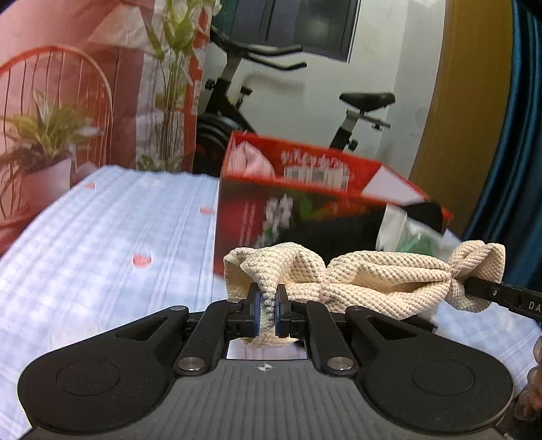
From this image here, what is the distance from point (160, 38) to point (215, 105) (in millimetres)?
497

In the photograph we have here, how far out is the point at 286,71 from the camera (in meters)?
1.154

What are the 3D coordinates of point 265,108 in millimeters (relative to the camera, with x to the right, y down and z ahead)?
(1, -648, 1261)

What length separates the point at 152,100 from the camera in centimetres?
65.4

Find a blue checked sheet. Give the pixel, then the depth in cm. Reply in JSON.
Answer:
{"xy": [102, 257], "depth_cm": 27.2}

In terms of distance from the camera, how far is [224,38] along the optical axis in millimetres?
816

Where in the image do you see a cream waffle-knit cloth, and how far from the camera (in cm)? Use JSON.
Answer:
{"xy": [373, 278], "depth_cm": 16.8}

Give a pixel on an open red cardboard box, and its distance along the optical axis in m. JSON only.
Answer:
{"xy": [305, 190], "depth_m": 0.243}

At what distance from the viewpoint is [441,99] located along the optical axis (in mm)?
579

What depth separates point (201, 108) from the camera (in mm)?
1070

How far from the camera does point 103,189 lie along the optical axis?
16.77 inches

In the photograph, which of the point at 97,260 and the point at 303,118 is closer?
the point at 97,260

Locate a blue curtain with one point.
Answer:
(518, 135)

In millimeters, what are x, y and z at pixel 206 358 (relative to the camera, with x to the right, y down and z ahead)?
(-16, 35, 61)

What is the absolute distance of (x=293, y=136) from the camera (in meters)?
1.303

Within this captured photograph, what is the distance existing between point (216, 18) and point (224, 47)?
72.6cm

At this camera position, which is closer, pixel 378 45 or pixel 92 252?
pixel 92 252

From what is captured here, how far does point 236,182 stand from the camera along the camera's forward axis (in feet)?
0.770

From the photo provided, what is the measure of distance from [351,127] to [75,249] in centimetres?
105.5

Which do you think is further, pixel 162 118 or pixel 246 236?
pixel 162 118

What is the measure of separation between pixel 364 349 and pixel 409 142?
3.582ft
